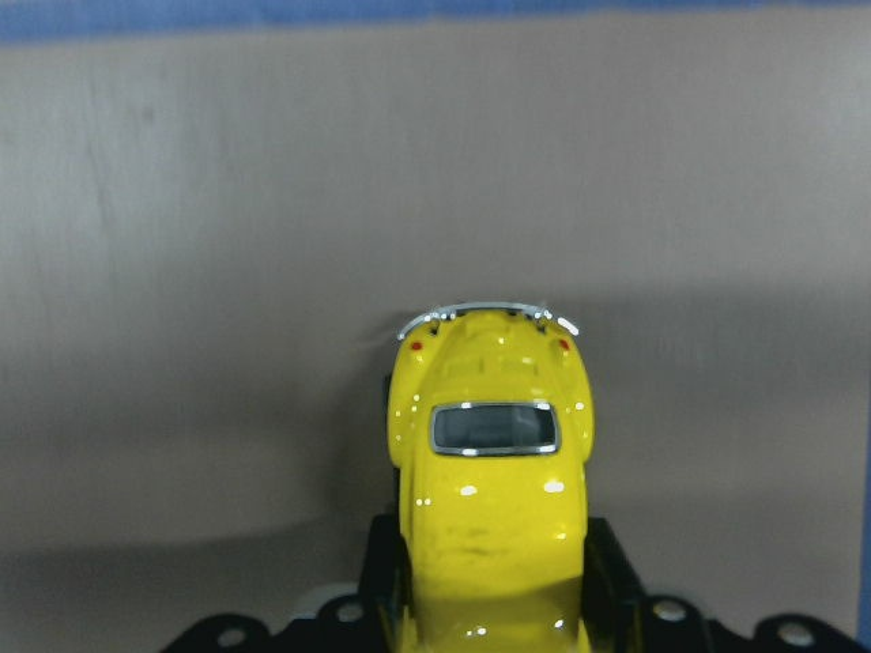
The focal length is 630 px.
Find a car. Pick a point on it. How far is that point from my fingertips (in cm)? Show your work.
Where the fingertips would meet: at (487, 554), depth ≈ 16.0 cm
Car: at (487, 395), depth ≈ 13.4 cm
Forward = object depth − fingertip depth = 13.4 − 16.0 = -2.6 cm
Right of the fingertips ≈ -0.2 cm
Down from the fingertips ≈ -4.4 cm
Straight-line distance = √(forward² + right² + down²) = √((-2.6)² + (-0.2)² + (-4.4)²) = 5.1 cm
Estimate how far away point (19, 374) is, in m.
0.16
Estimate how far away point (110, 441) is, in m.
0.16
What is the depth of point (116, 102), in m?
0.15
